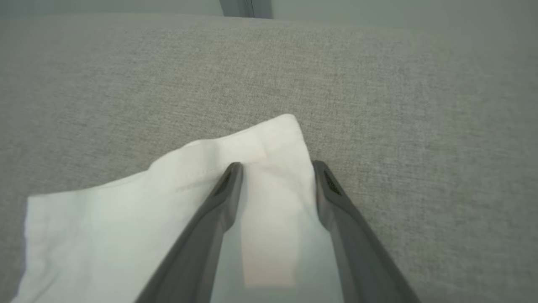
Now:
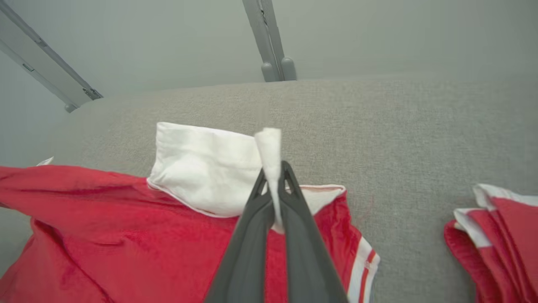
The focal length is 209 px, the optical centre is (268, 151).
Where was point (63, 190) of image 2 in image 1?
out of view
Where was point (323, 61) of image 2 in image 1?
out of view
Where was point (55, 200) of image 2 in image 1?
out of view
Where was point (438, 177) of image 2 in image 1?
out of view
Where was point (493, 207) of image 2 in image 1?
out of view
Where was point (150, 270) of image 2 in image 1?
out of view
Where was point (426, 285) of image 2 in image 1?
out of view
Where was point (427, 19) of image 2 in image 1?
out of view
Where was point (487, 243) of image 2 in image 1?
out of view
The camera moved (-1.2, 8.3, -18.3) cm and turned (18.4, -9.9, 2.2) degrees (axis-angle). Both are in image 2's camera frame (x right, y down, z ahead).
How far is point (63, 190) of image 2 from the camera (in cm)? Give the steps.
Same point in image 1: out of view, so can't triangulate
Depth by eye: about 23.4 cm
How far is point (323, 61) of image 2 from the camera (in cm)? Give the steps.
Same point in image 1: out of view, so can't triangulate
Depth by eye: about 61.6 cm
